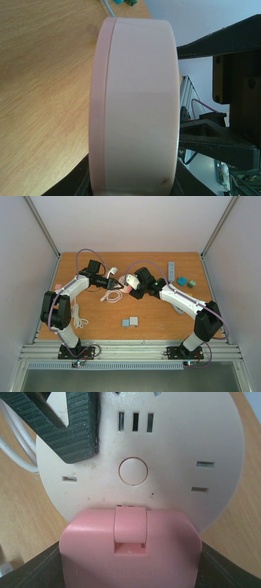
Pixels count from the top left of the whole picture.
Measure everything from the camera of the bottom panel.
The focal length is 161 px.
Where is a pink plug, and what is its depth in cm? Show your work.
Location: (130, 555)
Edges: (59, 547), (201, 547)
Apparent size = 201 − 59 = 142 px
Real size ≈ 6.2 cm
Distance from the camera = focal length × real size ÷ apparent size = 161 × 6.2 ÷ 142 = 7.0 cm
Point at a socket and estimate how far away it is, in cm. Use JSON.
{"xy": [163, 452], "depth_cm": 7.2}
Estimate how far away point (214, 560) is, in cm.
6.4
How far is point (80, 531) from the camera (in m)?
0.068
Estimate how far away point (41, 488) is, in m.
0.231
